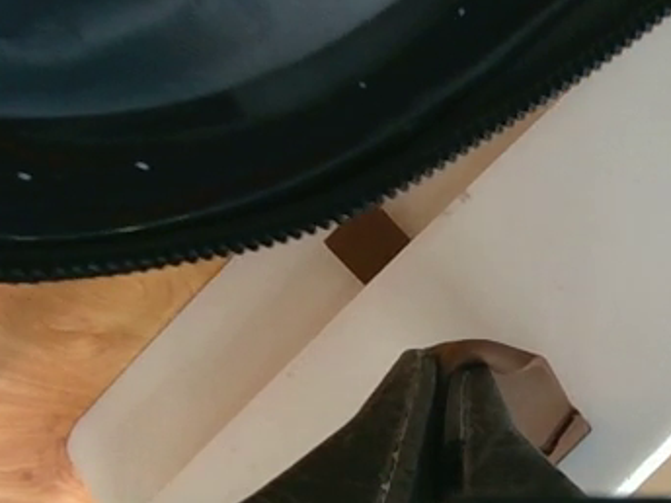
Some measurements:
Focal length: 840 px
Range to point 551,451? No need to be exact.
Looking through the camera, point 551,451 is about 17 centimeters away.
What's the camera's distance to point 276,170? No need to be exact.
The distance between the lens and point 276,170 is 10 centimeters.
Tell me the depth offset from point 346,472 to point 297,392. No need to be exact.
The depth gap between point 346,472 and the farther point 297,392 is 13 centimeters.
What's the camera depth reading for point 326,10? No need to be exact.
The camera is separated from point 326,10 by 10 centimeters.
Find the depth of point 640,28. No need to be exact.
From where the picture was taken, point 640,28 is about 10 centimeters away.
